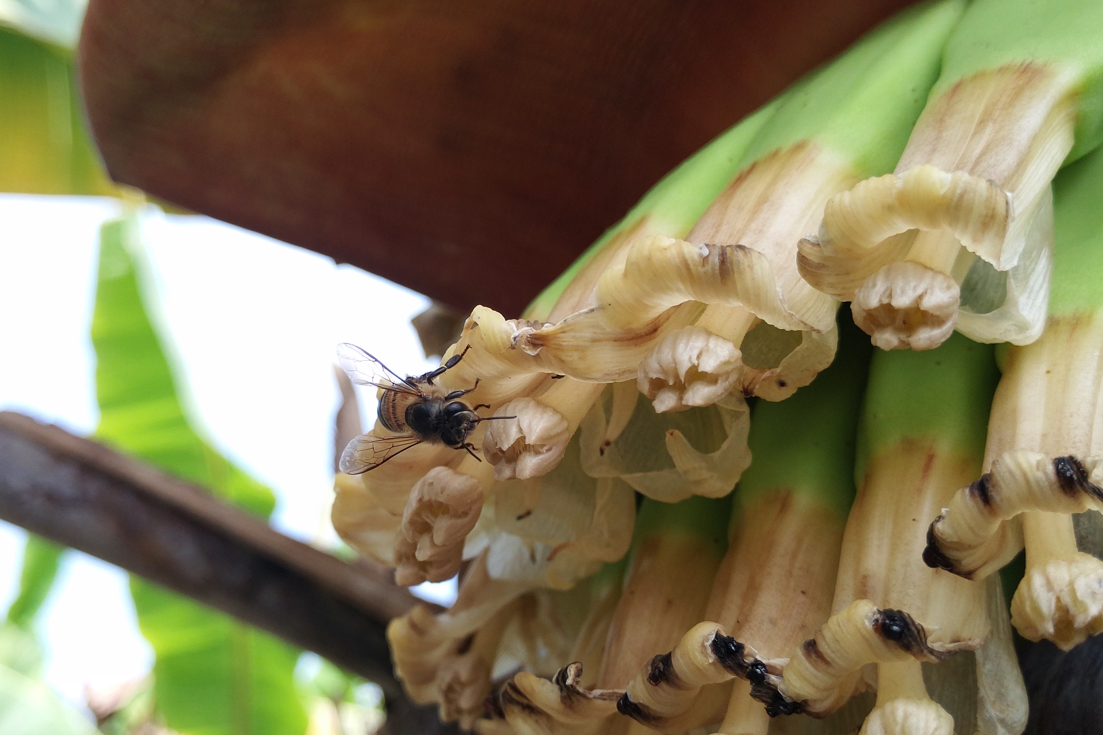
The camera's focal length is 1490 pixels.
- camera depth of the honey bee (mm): 190
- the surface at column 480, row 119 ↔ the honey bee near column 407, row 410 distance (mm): 71
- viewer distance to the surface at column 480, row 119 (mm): 242
